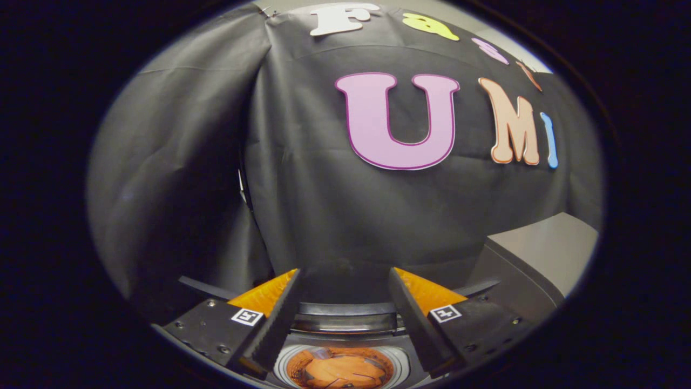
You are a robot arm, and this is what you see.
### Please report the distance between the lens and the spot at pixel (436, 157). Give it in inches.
About 12.2 in.

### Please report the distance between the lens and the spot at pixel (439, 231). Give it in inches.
About 13.9 in.

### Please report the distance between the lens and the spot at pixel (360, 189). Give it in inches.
About 13.5 in.

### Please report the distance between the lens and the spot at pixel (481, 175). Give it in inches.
About 12.0 in.

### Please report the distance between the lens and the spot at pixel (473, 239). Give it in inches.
About 13.7 in.

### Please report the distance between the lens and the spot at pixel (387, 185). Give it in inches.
About 13.3 in.

